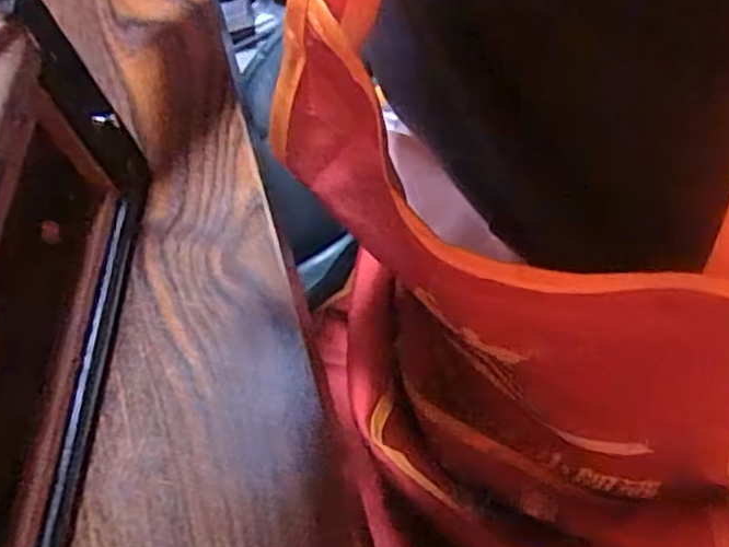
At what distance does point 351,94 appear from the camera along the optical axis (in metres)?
0.253

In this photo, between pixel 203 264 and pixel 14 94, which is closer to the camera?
pixel 14 94

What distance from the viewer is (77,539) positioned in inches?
9.86

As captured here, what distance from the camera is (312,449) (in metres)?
0.255

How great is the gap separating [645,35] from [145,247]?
0.795 ft

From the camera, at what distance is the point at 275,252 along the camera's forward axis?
29.9 cm

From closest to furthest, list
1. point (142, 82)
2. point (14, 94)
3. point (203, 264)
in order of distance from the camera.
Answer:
1. point (14, 94)
2. point (203, 264)
3. point (142, 82)

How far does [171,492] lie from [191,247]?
0.333 feet

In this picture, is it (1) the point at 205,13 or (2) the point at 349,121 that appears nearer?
(2) the point at 349,121

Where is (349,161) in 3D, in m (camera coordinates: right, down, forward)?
(-0.004, -0.042, 0.276)

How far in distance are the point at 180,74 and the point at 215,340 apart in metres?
0.142

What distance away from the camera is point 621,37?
0.327 metres

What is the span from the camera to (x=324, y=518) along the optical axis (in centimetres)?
24.2

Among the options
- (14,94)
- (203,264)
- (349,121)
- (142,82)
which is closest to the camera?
(14,94)

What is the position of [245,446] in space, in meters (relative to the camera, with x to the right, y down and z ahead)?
(-0.042, 0.063, 0.260)

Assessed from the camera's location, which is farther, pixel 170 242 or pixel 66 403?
pixel 170 242

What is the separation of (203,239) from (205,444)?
89 mm

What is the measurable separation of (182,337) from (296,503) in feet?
0.273

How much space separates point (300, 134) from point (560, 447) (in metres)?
0.204

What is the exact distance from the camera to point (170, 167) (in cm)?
32.8

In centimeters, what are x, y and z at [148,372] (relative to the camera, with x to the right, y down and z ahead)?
(-8.1, 3.9, 28.1)

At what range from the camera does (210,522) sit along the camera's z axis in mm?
248

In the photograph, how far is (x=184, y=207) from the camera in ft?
1.040
